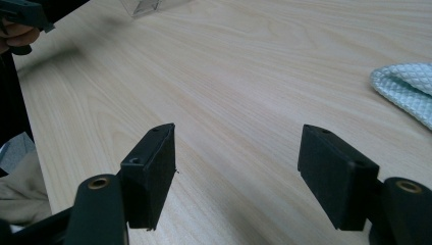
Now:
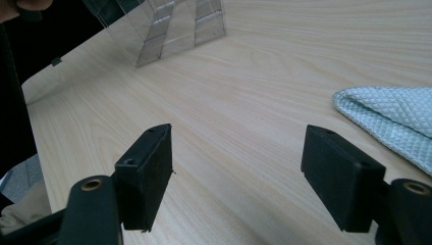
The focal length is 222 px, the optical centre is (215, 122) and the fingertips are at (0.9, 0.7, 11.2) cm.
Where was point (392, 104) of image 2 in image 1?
out of view
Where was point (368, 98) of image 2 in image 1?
[419, 77]
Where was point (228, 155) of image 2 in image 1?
[245, 137]
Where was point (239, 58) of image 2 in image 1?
[255, 29]
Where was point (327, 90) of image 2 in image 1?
[361, 67]
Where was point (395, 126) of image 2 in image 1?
out of view
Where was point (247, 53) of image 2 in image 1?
[263, 23]
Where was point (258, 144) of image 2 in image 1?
[279, 126]
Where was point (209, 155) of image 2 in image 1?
[222, 137]
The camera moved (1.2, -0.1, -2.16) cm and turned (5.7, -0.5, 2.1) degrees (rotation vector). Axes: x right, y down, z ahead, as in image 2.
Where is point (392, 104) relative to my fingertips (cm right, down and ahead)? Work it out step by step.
Match in image 1: out of view, so can't triangulate
Depth ≈ 13.3 cm
Right of the camera = (x − centre x) × depth ÷ focal length = (392 − 215) × 13.3 ÷ 222 = 10.6 cm
Down from the camera = (y − centre y) × depth ÷ focal length = (104 − 122) × 13.3 ÷ 222 = -1.1 cm
Offset = (right, down, depth) − fingertips = (10.6, -1.1, 13.3) − (0.9, 0.7, 11.2) = (9.7, -1.8, 2.1) cm
If I closed now, would that point be between the fingertips? no
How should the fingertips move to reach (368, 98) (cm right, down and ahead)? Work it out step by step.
Match in image 1: (419, 77)
Lens distortion: small
With the camera's turn undone = (419, 77) rotated by (-5.7, 0.5, -2.1) degrees = (418, 92)
Parallax in x = 418 − 368 = 50 px
Pixels from centre = 418 − 215 = 203 px
Depth = (focal length × move right − pixels from centre × move ahead) ÷ parallax = (222 × 1.2 − 203 × (-2.16)) ÷ 50 = (266.4 − (-438.48)) ÷ 50 = 704.88 ÷ 50 = 14.1 cm
Right of the camera = (x − centre x) × depth ÷ focal length = (368 − 215) × 14.1 ÷ 222 = 9.7 cm
Down from the camera = (y − centre y) × depth ÷ focal length = (98 − 122) × 14.1 ÷ 222 = -1.5 cm
Offset = (right, down, depth) − fingertips = (9.7, -1.5, 14.1) − (0.9, 0.7, 11.2) = (8.8, -2.2, 2.9) cm
If I closed now, would that point be between the fingertips? no
